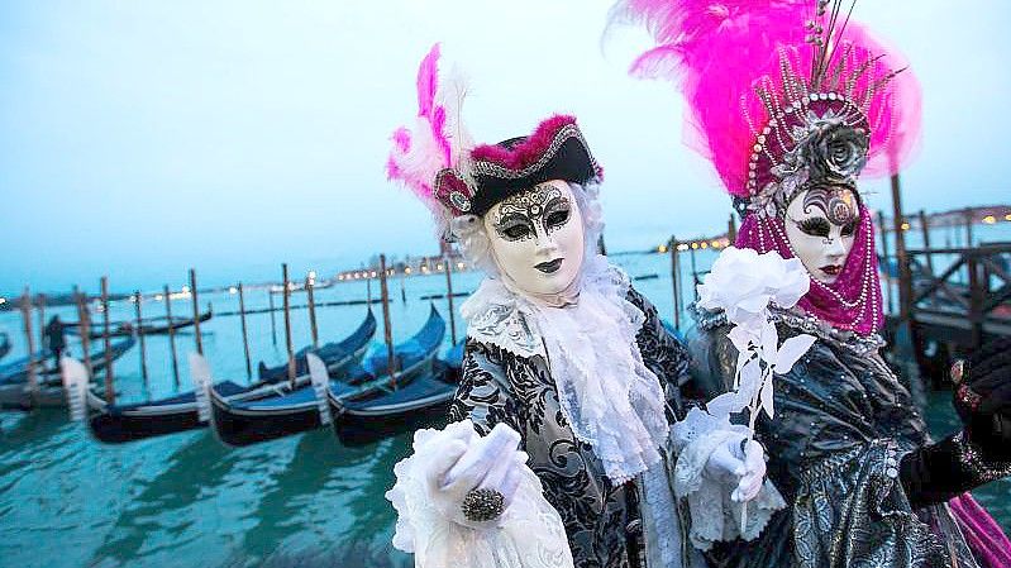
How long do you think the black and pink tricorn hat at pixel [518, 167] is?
about 0.32 m
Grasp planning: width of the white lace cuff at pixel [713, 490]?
about 0.18 m
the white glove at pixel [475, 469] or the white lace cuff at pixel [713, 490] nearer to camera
the white glove
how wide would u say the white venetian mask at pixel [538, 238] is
about 0.19 m
